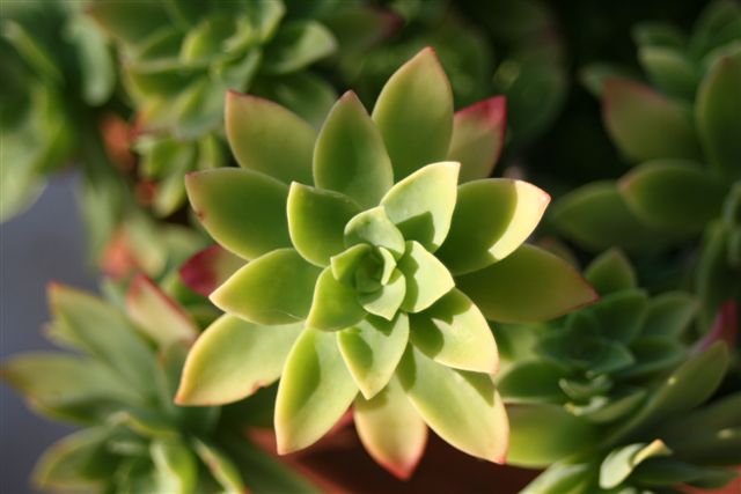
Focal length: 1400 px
Q: Tell me the width of the leaf with red edge located at (391,429) in the real world.
A: 1.7 cm
Q: how wide the pointed succulent leaf located at (527,287) is?
A: 2.0 cm
Q: what depth is the leaf with red edge located at (391,429) at
A: 38.1 cm
Q: What is the depth value of the green succulent rosette located at (372,267)?
A: 37.1 cm
Q: I want to know how far the pointed succulent leaf located at (527,287) is from the camera.
A: 36.2 cm
Q: How wide is the green succulent rosette located at (372,267) where the fingers would close on it?
A: 10.0 cm
Q: What is the direct line distance between the green succulent rosette located at (372,267) and the pointed succulent leaf located at (527,287)?
A: 4.1 cm
